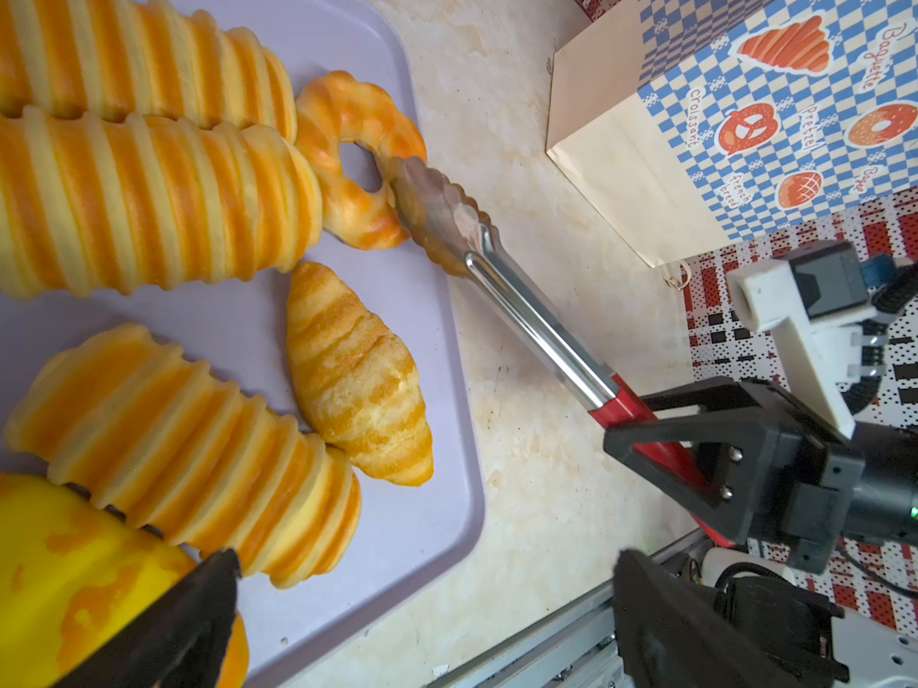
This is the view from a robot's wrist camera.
Estimate the width of the croissant seen at (352, 365): is it above 5in? (yes/no) No
For a robot that picked up the donut seen at (348, 111), which way would it carry it to reach the longer bread seen at (27, 204), left or right in the frame? Left
is the croissant seen at (352, 365) down or up from the donut seen at (348, 111) in the photo? one word answer Down
Given the croissant seen at (352, 365), is the longer bread seen at (27, 204) left or right of it in the image? Left
With the longer bread seen at (27, 204) as the fixed target, is the croissant seen at (352, 365) moved down or up in the image? Up
Destination is the donut seen at (348, 111). Moving the longer bread seen at (27, 204) there: closer to the camera or farther from the camera? Farther
